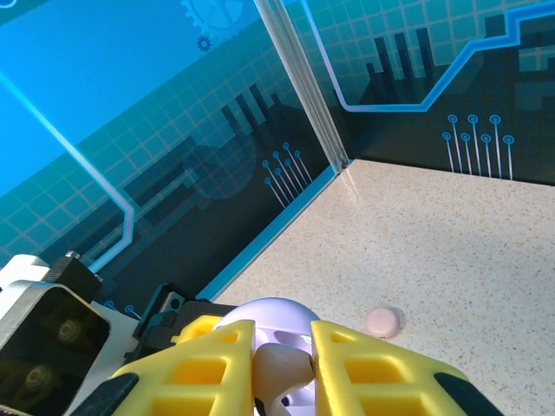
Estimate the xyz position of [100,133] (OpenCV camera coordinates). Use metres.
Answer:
(-0.326, -0.142, 0.616)

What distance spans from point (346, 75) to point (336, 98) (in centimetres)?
7.7

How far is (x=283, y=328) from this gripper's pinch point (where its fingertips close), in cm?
2.5

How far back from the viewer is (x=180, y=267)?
768 millimetres

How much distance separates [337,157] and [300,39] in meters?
0.319

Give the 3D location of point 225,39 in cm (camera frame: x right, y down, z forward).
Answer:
(-11.1, -36.2, 70.9)

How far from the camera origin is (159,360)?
0.224ft

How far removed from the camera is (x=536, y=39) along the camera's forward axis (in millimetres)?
458

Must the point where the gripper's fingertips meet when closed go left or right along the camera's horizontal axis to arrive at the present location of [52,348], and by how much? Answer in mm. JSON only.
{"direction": "left", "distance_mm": 89}

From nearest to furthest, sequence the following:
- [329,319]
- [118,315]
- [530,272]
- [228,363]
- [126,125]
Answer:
[228,363]
[118,315]
[530,272]
[329,319]
[126,125]

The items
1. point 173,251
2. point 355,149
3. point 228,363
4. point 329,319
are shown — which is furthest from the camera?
point 355,149

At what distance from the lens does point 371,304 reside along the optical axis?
1.843 ft

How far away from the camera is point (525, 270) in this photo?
1.594 feet

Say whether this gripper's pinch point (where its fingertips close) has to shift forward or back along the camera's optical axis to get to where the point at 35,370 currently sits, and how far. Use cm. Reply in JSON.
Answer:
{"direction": "forward", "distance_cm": 3.1}

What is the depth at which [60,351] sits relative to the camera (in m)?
0.133

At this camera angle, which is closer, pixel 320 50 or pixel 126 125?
pixel 126 125

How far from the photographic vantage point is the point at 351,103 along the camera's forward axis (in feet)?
2.604

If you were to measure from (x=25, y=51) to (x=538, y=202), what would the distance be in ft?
2.837

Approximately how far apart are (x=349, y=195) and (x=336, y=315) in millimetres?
322

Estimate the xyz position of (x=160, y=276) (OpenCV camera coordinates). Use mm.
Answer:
(-259, 142, 745)

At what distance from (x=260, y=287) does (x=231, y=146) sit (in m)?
0.320

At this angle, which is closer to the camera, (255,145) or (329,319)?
(329,319)

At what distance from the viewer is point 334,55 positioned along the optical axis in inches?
28.87

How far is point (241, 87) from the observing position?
2.473 feet

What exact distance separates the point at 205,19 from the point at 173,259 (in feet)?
1.659

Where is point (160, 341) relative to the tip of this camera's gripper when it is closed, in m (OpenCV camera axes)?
(-0.058, 0.028, 0.069)

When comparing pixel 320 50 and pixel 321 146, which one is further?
pixel 321 146
